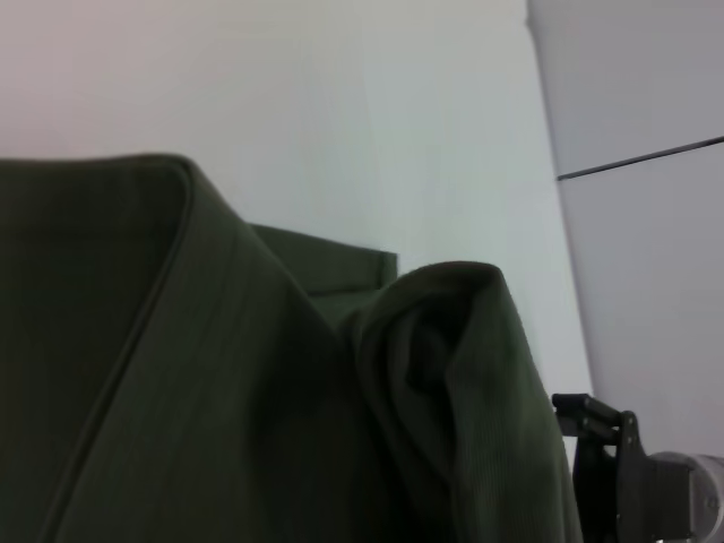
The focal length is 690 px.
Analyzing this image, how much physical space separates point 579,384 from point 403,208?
0.394 m

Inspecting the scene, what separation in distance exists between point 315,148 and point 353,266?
0.241ft

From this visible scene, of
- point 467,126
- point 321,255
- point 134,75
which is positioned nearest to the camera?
point 134,75

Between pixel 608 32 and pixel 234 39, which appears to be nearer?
pixel 234 39

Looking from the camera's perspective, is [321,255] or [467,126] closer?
[321,255]

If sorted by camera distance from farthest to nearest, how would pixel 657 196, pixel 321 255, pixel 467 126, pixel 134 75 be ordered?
pixel 657 196 > pixel 467 126 > pixel 321 255 > pixel 134 75

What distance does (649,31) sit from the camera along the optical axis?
735 millimetres

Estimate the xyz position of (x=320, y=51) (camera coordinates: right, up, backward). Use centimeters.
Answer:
(-2.1, 14.0, -43.0)

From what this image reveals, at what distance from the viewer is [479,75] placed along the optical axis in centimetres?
66.3

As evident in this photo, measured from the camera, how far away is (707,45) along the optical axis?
70.7 centimetres

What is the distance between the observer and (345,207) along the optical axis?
425 mm

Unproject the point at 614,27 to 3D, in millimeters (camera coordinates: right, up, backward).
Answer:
(282, 269, -753)

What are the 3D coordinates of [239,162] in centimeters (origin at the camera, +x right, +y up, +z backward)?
(-5.8, 5.7, -34.8)

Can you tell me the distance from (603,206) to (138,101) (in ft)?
1.988

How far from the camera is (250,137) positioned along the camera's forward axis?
35.9 cm

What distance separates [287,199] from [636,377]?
0.553 meters

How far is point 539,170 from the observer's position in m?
0.773

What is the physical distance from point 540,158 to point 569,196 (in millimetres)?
56

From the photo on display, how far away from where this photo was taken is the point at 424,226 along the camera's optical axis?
51.4cm

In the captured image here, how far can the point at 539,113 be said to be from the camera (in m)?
0.804

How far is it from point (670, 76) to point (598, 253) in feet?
0.656

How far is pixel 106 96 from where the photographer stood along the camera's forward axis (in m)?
0.285

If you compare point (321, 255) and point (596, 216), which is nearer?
point (321, 255)
